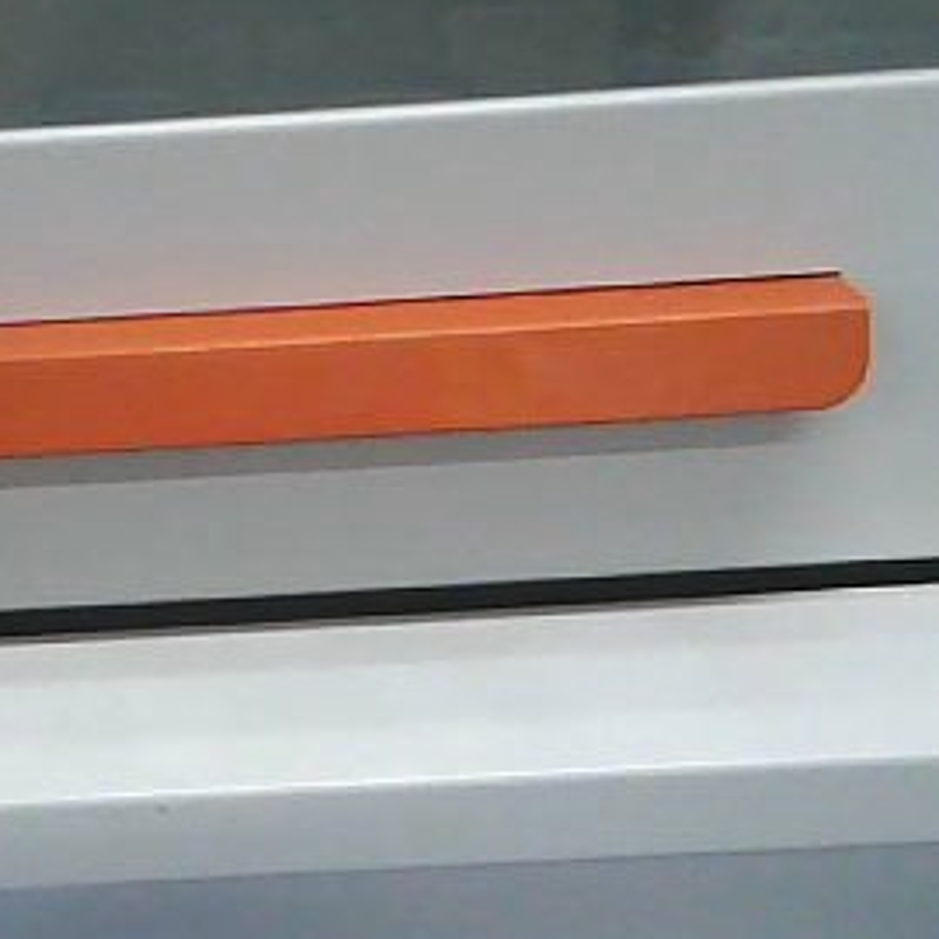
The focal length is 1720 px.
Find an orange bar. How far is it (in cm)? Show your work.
Pixel: (22, 387)
Edges: (6, 323), (14, 458)
Apparent size = sqrt((14 - 6)**2 + (458 - 323)**2) = 135 px
Physical size ~ 3.0 cm
Distance from the camera = focal length * physical size / apparent size = 1720 * 3.0 / 135 = 38.2 cm
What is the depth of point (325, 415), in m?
0.361
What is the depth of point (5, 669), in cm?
36.8
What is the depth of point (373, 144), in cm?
35.7
